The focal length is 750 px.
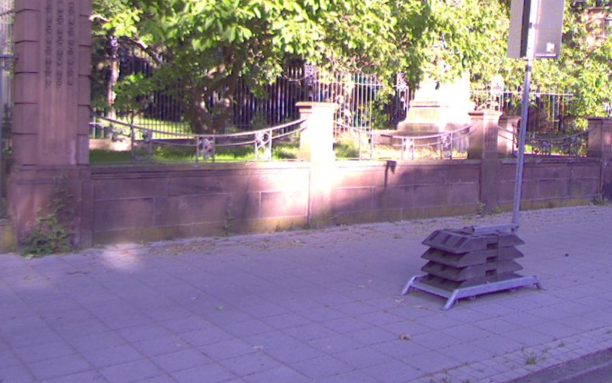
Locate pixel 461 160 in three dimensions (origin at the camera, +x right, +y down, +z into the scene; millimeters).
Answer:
(2225, -413, 10500)

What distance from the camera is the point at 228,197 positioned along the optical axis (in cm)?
857

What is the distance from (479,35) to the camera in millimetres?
9786

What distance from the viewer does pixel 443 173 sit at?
1036 centimetres

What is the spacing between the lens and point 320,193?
9.19 meters

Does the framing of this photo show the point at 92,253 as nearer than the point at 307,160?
Yes

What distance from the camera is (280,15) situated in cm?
724

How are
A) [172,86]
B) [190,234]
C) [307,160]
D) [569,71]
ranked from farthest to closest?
[569,71] > [172,86] > [307,160] > [190,234]

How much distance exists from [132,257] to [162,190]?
1096 millimetres

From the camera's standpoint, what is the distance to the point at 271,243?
7.99m

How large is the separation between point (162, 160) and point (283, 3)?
3433 mm

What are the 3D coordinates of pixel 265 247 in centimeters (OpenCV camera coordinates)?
(-40, 54, 780)

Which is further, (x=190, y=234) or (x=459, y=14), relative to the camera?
(x=459, y=14)

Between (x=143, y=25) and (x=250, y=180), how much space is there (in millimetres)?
2076

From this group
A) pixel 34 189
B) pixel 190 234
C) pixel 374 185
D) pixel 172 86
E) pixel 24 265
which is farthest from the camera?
pixel 172 86

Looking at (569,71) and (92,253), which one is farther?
(569,71)

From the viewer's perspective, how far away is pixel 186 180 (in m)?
8.30

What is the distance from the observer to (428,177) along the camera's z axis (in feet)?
33.4

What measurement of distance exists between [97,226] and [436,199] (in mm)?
4575

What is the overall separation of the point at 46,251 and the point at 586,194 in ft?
28.2

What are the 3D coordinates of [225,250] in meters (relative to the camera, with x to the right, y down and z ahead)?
(-0.76, 0.54, 7.52)

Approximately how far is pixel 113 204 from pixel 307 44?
252 centimetres

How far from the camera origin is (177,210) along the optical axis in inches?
326
